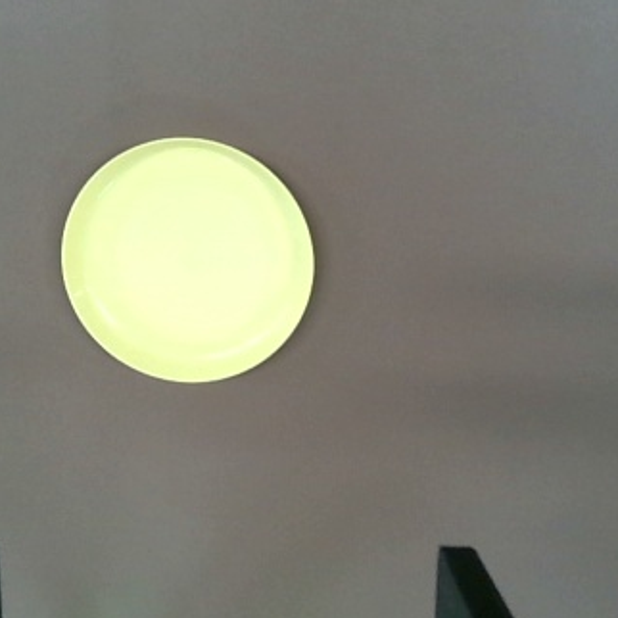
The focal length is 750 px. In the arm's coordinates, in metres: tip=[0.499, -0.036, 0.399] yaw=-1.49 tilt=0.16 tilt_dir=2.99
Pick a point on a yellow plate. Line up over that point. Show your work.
Yellow plate: pixel (187, 248)
Spot straight below the gripper: (275, 228)
Offset right in the picture ≈ -0.066 m
Offset up in the picture ≈ -0.015 m
Picture right, in the arm's axes = (cos(yaw), sin(yaw)) = (cos(-1.49), sin(-1.49)) = (0.081, -0.997)
Picture up, in the arm's axes = (-sin(yaw), cos(yaw)) = (0.997, 0.081)
Move = offset right × picture right + offset up × picture up = -0.066 × (0.081, -0.997) + (-0.015) × (0.997, 0.081) = (-0.020, 0.065) m
Target = tip + move = (0.499, -0.036) + (-0.020, 0.065) = (0.479, 0.029) m
Length of the move = √((-0.020)² + 0.065²) = 0.068 m
Already lined up (within 0.02 m)? 0.068 ≥ 0.02, so no
